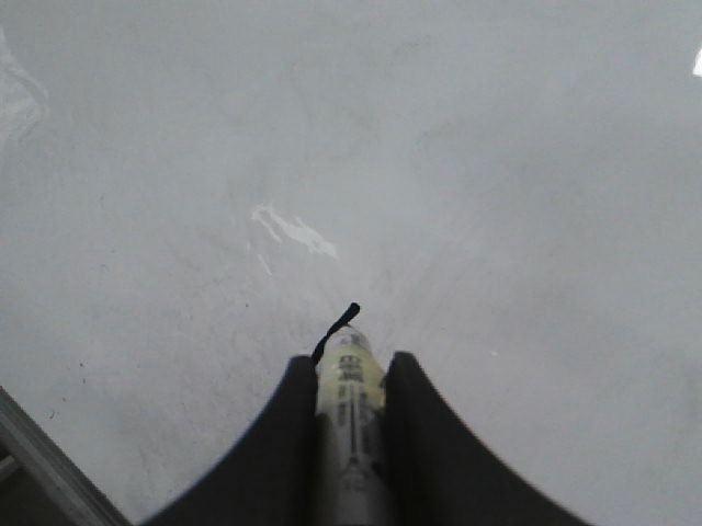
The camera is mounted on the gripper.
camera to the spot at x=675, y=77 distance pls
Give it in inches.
The spot at x=675, y=77 appears at a camera distance of 6.6 in.
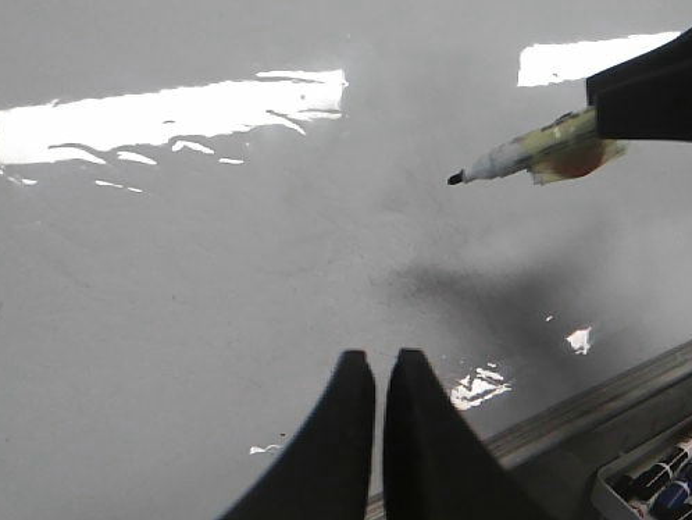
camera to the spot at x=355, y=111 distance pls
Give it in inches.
The spot at x=355, y=111 appears at a camera distance of 15.2 in.
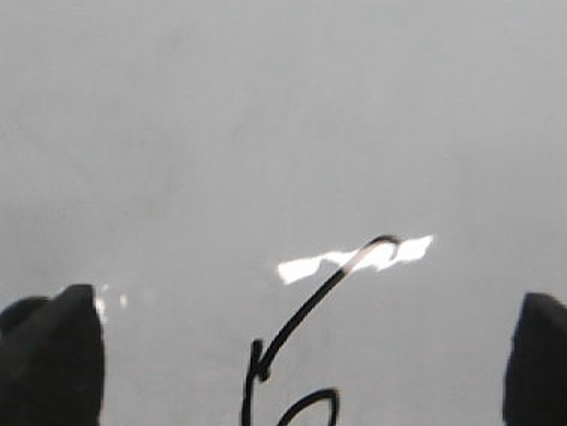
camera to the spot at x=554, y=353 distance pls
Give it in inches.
The spot at x=554, y=353 appears at a camera distance of 3.8 in.
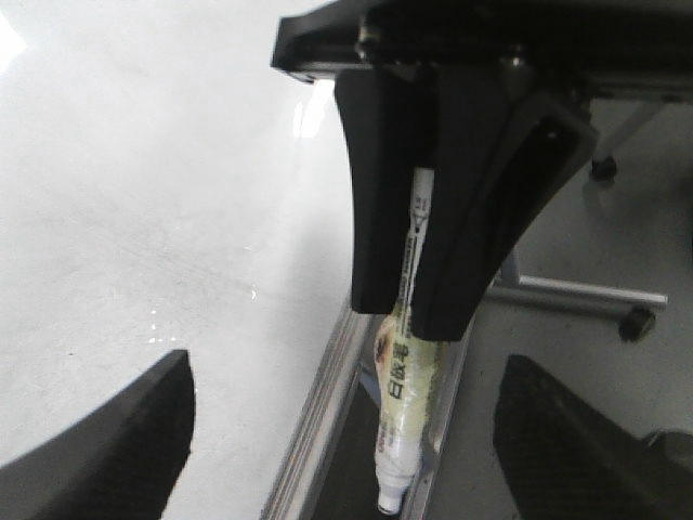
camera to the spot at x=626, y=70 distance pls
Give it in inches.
The spot at x=626, y=70 appears at a camera distance of 4.4 in.
